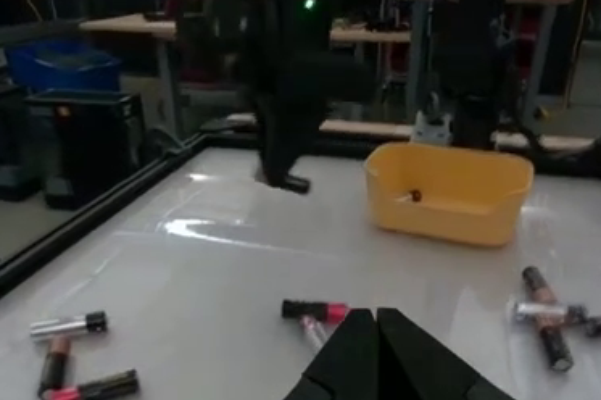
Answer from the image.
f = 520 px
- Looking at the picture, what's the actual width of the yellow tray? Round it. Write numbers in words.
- six inches
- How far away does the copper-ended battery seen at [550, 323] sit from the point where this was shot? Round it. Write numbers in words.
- fourteen inches
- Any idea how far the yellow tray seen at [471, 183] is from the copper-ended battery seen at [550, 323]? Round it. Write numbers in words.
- eight inches
